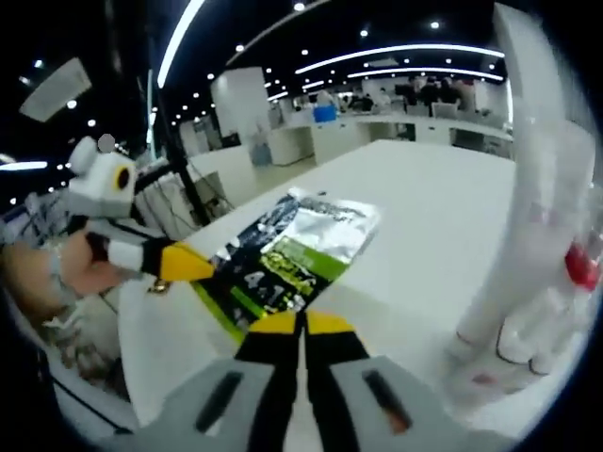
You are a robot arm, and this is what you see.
What's the depth of pixel (205, 173) in this frame in centimetres? Round it.
Answer:
175
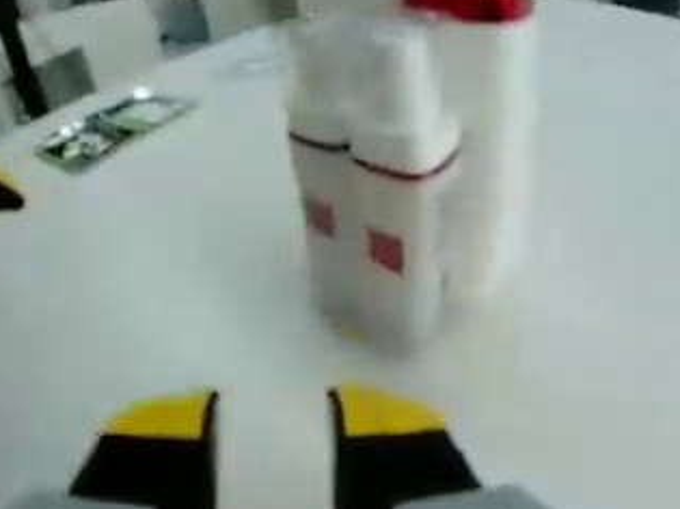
What's the depth of pixel (98, 67) in this frame in centimetres? Round it.
Answer:
176
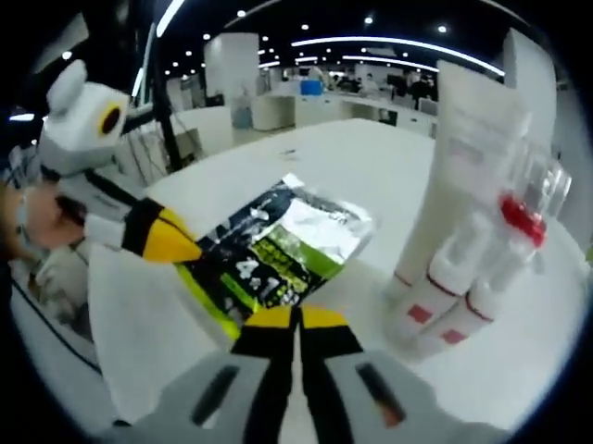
What's the depth of pixel (380, 334) in this frame in centimetres? Round it.
Answer:
13
